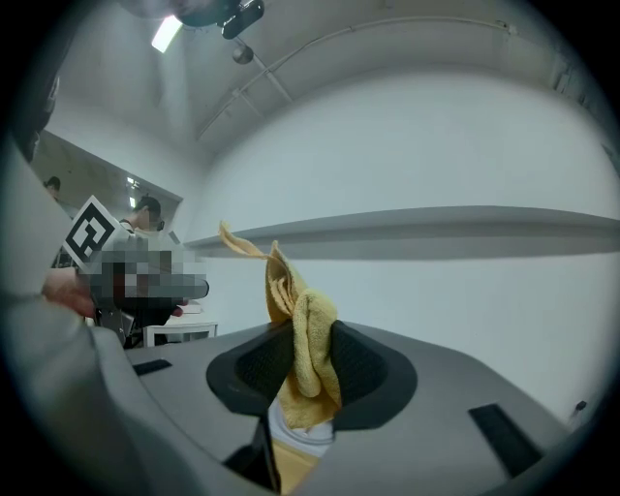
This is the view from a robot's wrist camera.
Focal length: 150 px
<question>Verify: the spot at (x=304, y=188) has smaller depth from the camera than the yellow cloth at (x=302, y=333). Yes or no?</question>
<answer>no</answer>
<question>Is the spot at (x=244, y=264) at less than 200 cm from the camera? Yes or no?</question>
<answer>yes</answer>
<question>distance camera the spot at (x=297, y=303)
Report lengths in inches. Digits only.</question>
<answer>4.0</answer>
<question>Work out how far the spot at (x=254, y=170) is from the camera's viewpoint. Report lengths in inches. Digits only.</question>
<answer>41.8</answer>
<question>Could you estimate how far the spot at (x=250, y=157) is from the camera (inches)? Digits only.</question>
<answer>46.8</answer>
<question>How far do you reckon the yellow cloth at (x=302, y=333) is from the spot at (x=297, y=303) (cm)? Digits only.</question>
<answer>2.3</answer>
